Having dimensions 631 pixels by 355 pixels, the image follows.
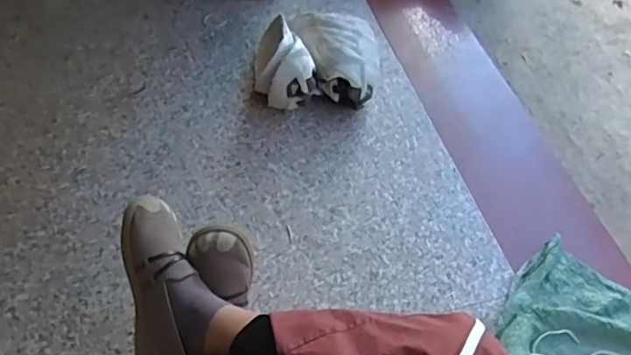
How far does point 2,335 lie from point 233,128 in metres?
0.55

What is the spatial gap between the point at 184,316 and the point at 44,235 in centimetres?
41.0

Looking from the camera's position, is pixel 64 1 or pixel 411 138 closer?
pixel 411 138

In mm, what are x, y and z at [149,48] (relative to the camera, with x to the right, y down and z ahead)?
(-387, -299, 1259)

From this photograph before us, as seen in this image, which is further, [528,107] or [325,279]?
[528,107]

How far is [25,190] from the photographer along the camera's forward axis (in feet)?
3.23

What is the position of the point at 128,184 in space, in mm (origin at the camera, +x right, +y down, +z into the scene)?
(-353, 13, 1014)

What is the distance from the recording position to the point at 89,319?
2.756ft

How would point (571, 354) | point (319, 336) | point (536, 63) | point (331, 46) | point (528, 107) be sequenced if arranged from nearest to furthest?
point (319, 336) < point (571, 354) < point (331, 46) < point (528, 107) < point (536, 63)

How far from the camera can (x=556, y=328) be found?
871 millimetres

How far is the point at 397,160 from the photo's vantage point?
1.09m

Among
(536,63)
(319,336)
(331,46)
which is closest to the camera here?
(319,336)

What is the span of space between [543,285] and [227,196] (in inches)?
22.74

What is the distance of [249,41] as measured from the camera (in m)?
1.31

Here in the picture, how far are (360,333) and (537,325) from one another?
0.50 m

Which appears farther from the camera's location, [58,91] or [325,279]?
[58,91]

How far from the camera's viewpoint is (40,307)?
849mm

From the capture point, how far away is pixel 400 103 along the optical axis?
1.20 m

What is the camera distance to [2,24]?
4.229 feet

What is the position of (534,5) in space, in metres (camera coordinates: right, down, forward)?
(0.637, -0.500, 1.606)

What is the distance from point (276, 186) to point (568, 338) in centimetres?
56.0

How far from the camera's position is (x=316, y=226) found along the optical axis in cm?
97.9

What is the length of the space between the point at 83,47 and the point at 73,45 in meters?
0.02
